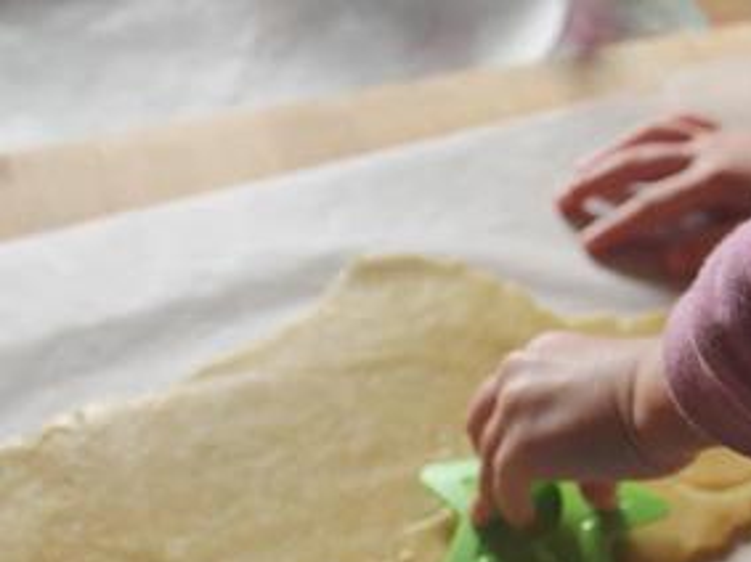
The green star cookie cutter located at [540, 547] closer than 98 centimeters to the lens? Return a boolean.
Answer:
true
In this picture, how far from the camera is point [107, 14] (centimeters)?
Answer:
Around 89.6 centimeters.
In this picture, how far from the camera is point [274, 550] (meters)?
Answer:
It's roughly 0.703 meters from the lens.
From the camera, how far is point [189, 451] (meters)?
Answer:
About 0.720 meters from the camera.
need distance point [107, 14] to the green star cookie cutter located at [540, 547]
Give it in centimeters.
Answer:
It comes to 33.3 centimeters.
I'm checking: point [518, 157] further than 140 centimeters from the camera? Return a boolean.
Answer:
false
